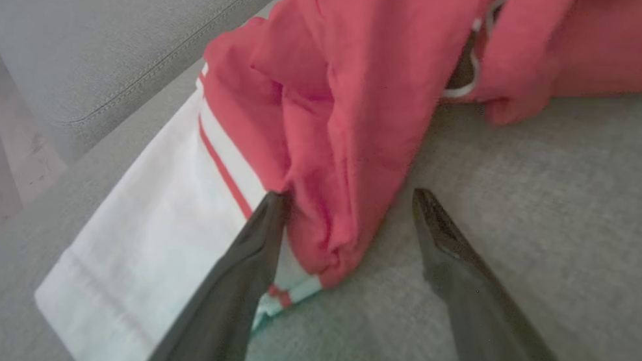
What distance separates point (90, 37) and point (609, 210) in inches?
21.70

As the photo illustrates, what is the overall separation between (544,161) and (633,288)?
0.042 meters

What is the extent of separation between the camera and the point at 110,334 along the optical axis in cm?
11.6

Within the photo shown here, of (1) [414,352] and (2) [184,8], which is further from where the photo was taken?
(2) [184,8]

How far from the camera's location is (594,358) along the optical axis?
6.9cm

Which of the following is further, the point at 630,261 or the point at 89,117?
the point at 89,117

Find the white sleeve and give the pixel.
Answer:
[148, 239]

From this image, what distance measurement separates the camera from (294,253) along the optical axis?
0.099 metres

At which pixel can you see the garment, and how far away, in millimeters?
(376, 58), 86 millimeters

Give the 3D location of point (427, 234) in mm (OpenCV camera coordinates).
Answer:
(29, 15, 85)

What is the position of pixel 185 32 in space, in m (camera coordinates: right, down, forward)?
(-0.158, -0.175, 0.382)

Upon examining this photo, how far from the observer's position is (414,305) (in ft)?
0.294

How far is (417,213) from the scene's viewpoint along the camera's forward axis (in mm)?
95

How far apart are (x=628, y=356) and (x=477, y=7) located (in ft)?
0.312

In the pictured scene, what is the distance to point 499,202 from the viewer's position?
9.5 cm

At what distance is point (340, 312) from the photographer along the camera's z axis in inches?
3.81

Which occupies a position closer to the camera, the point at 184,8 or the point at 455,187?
the point at 455,187

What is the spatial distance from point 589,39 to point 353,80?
69 millimetres

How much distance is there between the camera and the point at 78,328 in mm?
118
